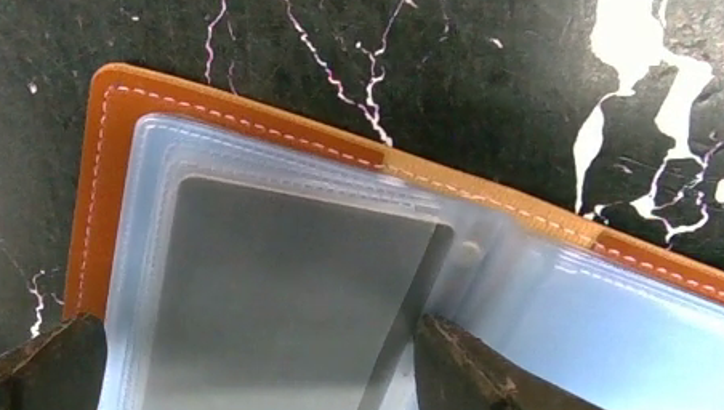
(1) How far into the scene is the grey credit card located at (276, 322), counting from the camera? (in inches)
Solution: 5.8
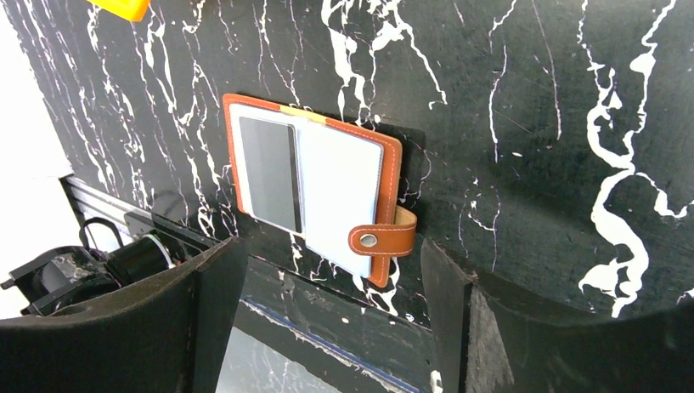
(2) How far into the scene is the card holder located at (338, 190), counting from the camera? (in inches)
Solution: 9.3
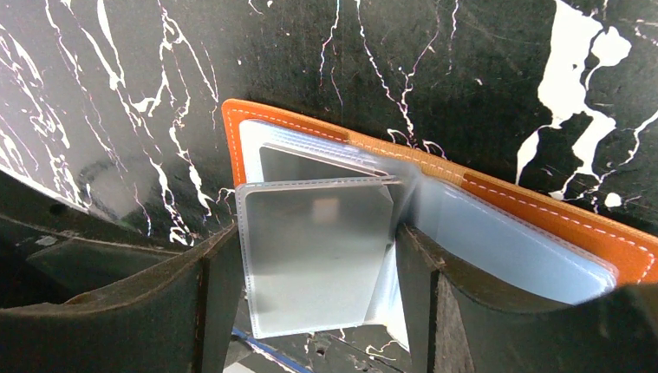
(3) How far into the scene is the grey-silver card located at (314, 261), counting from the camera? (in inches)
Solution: 5.6
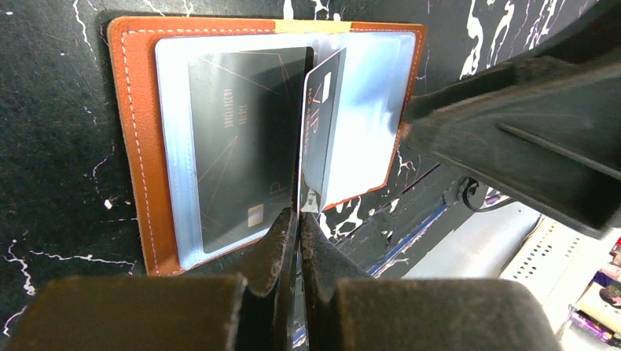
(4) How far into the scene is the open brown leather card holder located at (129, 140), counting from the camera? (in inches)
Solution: 4.4
